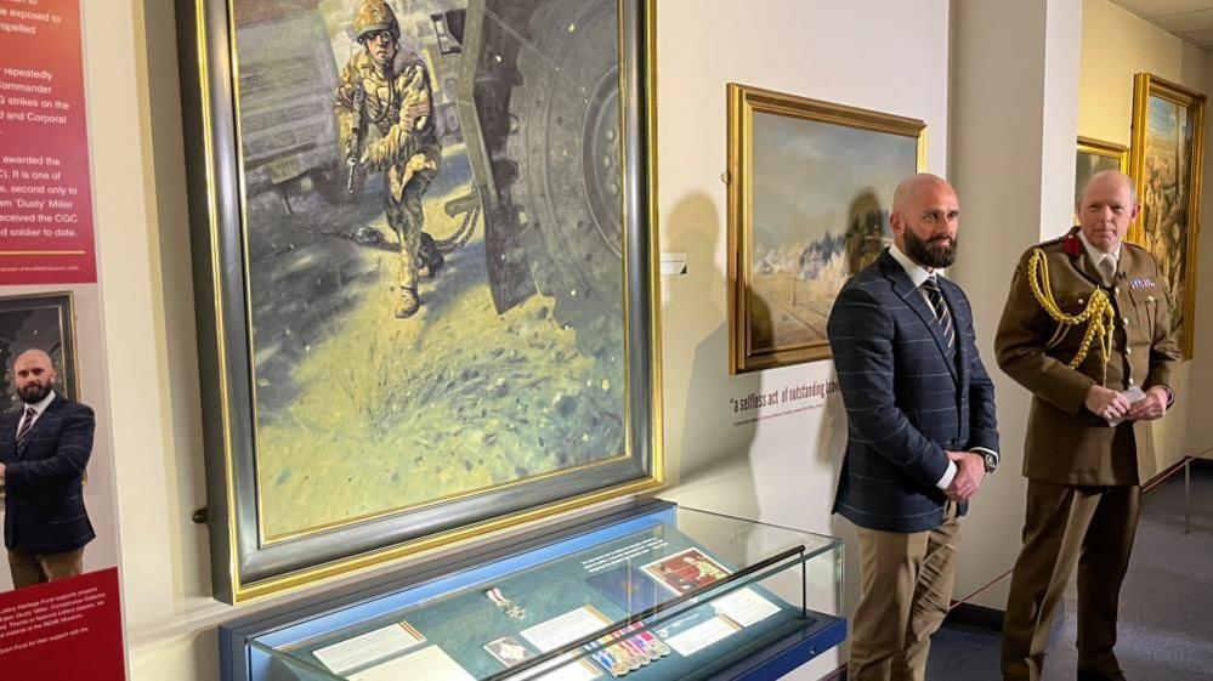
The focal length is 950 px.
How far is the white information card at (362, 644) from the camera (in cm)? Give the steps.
Edge pixels: (322, 664), (418, 631)
True size ≈ 20.4 cm
Apparent size = √((418 − 322)² + (664 − 631)²) = 102 px
Depth = focal length × true size ÷ apparent size = 950 × 20.4 ÷ 102 = 190.0 cm
